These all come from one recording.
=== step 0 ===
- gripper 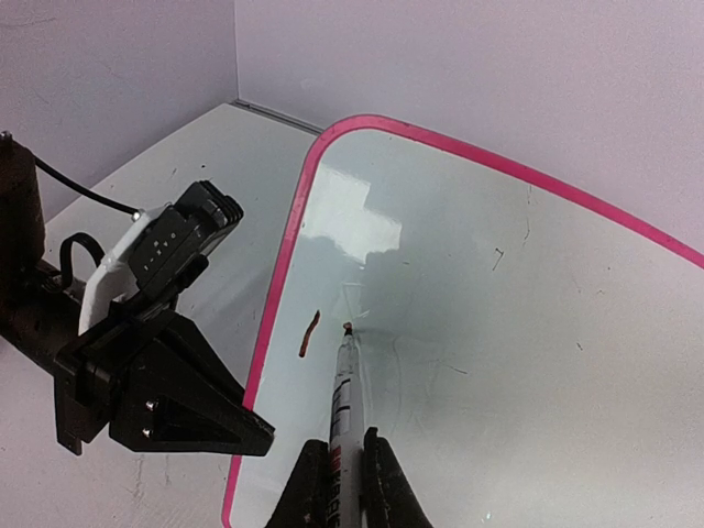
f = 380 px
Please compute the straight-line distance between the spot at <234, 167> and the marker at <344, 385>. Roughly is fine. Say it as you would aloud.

four hundred sixty-five millimetres

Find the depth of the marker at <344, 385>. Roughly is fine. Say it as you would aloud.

one hundred seventeen millimetres

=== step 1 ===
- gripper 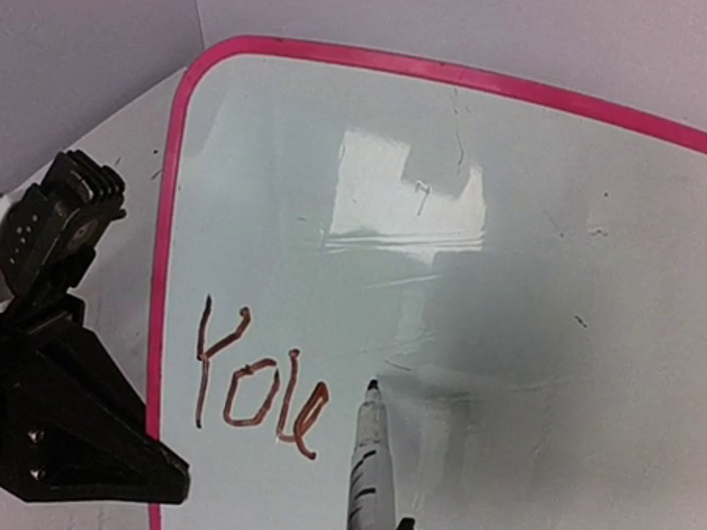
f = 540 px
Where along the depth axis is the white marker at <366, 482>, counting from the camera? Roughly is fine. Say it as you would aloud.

one hundred nine millimetres

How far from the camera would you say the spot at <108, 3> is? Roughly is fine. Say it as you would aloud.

five hundred seventy millimetres

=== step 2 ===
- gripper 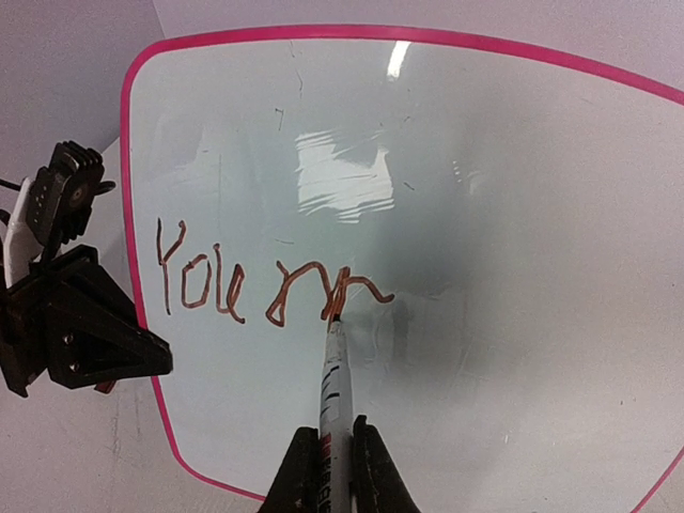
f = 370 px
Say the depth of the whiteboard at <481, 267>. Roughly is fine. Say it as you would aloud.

one hundred thirty-six millimetres

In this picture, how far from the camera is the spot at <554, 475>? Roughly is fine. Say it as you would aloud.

one hundred sixty-three millimetres

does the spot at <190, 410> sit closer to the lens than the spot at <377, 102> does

nope

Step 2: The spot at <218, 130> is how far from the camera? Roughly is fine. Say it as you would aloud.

one hundred forty millimetres

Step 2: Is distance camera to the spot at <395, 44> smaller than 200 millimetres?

yep

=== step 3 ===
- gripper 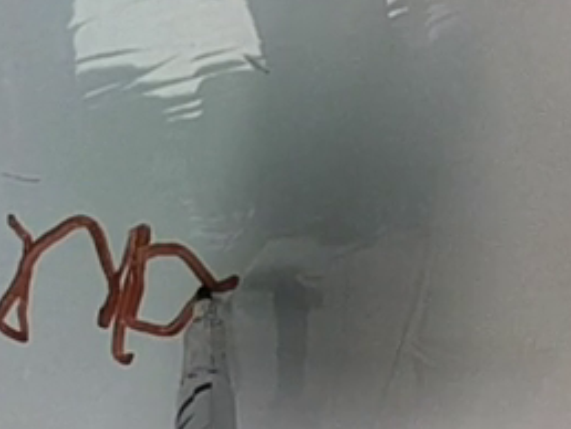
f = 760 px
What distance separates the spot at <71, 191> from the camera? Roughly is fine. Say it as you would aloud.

one hundred fifty-two millimetres

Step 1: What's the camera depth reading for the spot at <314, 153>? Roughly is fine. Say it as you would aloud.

one hundred fifty-one millimetres

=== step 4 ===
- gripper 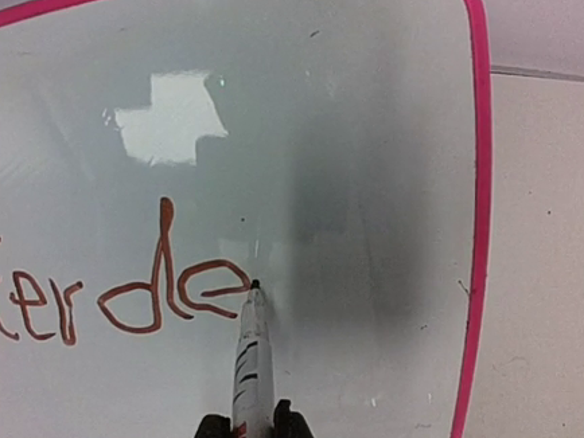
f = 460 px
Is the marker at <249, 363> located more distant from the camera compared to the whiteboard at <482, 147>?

nope

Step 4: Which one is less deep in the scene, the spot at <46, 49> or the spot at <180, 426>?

the spot at <46, 49>

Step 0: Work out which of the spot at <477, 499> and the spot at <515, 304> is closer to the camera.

the spot at <515, 304>

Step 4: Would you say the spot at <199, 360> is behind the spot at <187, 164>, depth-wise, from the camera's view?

yep

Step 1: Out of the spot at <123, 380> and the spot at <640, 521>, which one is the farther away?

the spot at <123, 380>

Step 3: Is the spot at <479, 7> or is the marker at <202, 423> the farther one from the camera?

the spot at <479, 7>

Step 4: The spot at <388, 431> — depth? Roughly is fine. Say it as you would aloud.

one hundred eighty-seven millimetres

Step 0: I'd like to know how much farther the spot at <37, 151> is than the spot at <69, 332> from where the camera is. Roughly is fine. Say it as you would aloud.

two hundred twenty-four millimetres

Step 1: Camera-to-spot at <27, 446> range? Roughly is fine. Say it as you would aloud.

one hundred seventy-eight millimetres

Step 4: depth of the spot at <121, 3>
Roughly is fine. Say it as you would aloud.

one hundred twenty-four millimetres

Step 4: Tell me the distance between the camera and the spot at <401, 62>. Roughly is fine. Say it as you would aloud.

one hundred thirty-five millimetres

